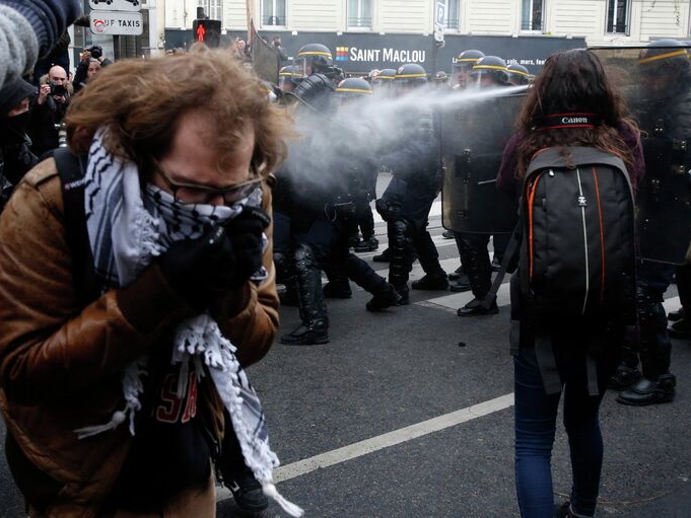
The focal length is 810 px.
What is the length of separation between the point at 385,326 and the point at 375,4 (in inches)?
1051

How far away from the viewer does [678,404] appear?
4738 mm

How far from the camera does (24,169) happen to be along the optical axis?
440 cm

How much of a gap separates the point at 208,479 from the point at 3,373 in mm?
571

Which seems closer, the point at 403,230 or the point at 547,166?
the point at 547,166

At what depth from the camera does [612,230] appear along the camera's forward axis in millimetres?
2678

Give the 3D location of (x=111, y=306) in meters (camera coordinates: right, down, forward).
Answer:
(-0.46, 0.09, 1.57)

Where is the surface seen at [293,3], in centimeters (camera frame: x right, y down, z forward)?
(-195, -963, 3036)

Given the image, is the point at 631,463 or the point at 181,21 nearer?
the point at 631,463

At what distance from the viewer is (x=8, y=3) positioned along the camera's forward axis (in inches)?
48.5

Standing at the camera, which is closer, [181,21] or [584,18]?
[181,21]

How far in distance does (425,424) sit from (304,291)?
1.88 meters

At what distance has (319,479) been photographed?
3.70m

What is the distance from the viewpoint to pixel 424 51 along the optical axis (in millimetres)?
31371

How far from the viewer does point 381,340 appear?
5.98 meters

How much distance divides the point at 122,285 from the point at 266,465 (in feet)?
1.76

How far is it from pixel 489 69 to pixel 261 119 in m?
5.90

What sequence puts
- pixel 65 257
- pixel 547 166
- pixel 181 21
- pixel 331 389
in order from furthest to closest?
pixel 181 21, pixel 331 389, pixel 547 166, pixel 65 257

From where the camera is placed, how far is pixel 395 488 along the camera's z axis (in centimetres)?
364

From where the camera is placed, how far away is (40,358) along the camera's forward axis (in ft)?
5.17

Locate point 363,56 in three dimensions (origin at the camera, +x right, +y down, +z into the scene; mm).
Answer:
(690, -7683, 30579)

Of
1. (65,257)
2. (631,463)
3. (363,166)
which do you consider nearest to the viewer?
(65,257)

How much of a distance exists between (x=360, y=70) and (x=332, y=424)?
27438mm
